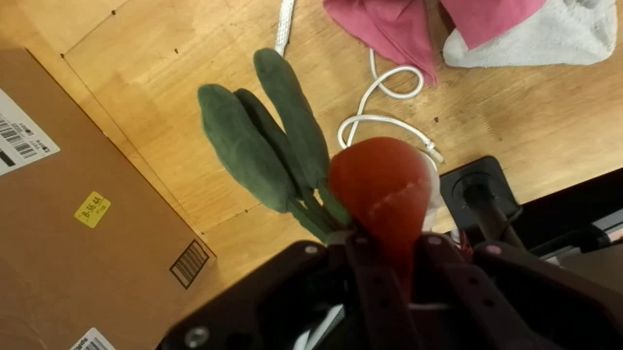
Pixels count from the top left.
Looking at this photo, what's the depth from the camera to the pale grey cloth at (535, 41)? About 34.0 cm
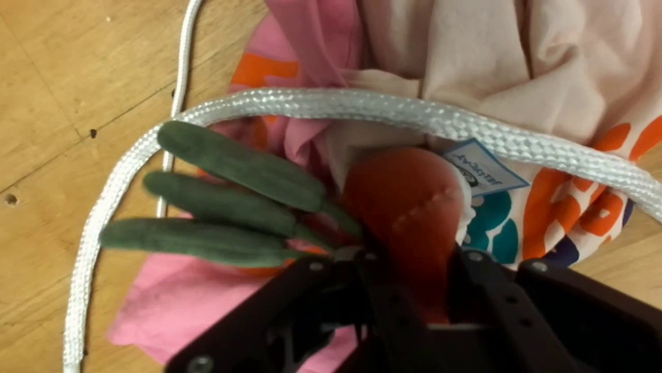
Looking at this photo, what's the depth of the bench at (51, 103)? About 26.6 cm
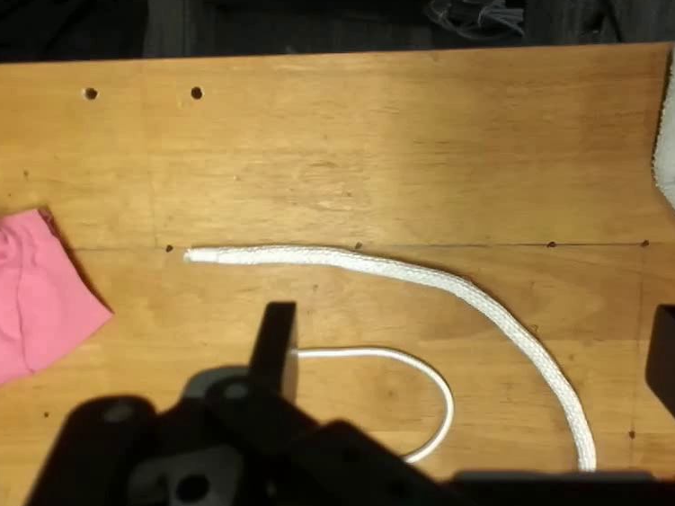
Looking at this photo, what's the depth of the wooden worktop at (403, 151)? About 48.6 cm
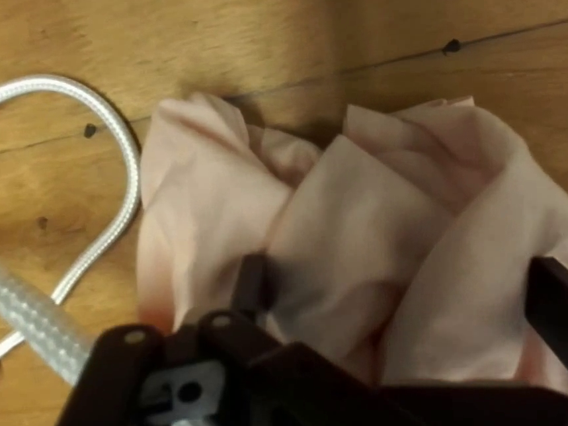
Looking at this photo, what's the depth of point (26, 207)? About 21.6 cm
